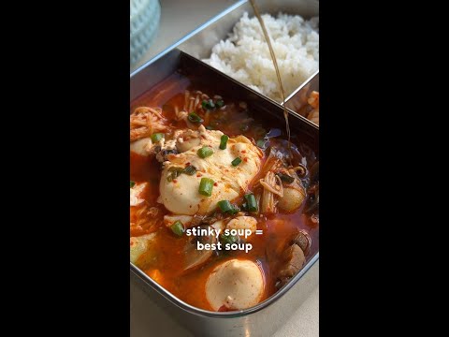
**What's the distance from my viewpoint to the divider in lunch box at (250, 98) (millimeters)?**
Around 485 mm

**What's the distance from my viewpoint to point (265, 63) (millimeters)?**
Around 538 mm

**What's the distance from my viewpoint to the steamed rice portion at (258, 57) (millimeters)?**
Around 543 mm

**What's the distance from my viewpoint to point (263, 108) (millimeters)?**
Around 478 mm

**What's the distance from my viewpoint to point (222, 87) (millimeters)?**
Around 501 mm

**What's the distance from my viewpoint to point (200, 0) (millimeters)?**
Around 630 mm

